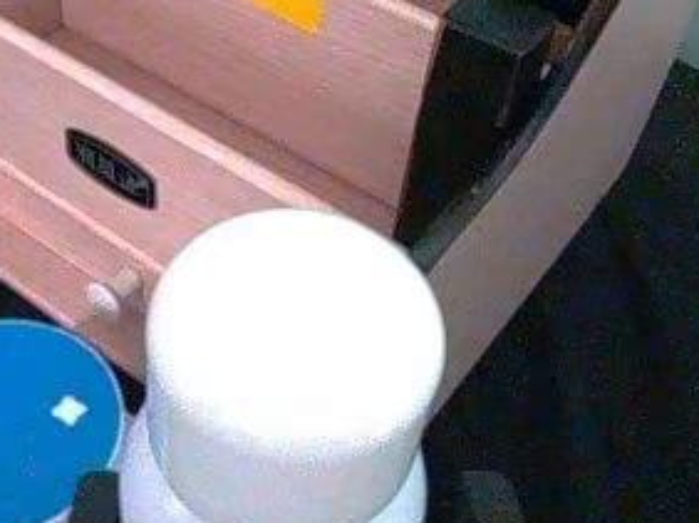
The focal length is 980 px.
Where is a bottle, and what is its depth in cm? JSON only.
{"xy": [271, 464], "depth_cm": 10.7}
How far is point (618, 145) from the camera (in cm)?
30.8
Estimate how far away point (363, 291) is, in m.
0.115
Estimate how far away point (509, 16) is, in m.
0.201
